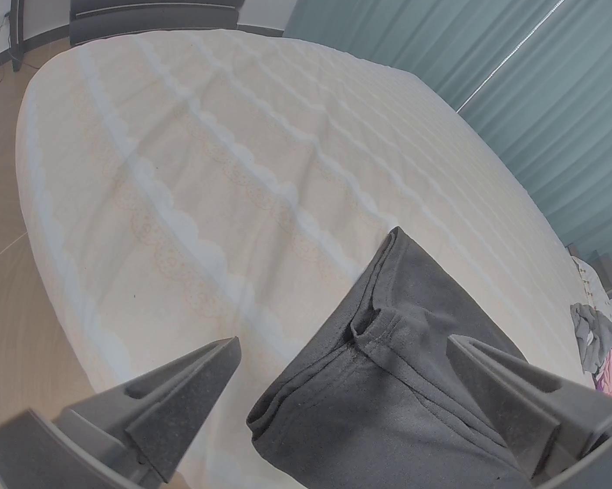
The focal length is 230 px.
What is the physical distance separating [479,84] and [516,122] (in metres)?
0.340

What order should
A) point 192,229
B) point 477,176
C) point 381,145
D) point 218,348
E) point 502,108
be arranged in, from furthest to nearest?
point 502,108
point 477,176
point 381,145
point 192,229
point 218,348

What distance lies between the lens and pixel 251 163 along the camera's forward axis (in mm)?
187

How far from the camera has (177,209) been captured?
0.144 m

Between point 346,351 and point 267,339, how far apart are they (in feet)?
0.166

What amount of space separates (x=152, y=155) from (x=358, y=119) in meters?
0.291

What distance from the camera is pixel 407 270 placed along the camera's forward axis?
184 mm

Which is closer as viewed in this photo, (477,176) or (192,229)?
(192,229)

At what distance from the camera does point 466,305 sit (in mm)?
186

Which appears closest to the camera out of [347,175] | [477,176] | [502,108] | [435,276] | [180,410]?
[180,410]

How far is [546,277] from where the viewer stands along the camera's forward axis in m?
0.381

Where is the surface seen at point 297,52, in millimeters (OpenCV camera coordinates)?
(-32, -394, 377)

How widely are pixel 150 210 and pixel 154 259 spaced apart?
0.035 metres

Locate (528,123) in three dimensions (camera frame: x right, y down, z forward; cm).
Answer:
(133.4, -74.5, 85.0)

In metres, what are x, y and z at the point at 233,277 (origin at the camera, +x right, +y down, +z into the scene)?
(-0.045, 0.020, 0.138)

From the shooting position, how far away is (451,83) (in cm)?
105.4

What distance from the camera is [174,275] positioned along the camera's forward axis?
0.409 feet

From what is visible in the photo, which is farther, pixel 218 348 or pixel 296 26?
pixel 296 26

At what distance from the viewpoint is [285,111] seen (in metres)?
0.249

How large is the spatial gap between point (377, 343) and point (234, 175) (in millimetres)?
164

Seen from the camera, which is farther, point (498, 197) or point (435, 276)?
point (498, 197)

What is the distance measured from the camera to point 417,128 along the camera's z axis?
422 mm

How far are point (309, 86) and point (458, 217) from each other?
1.039 ft
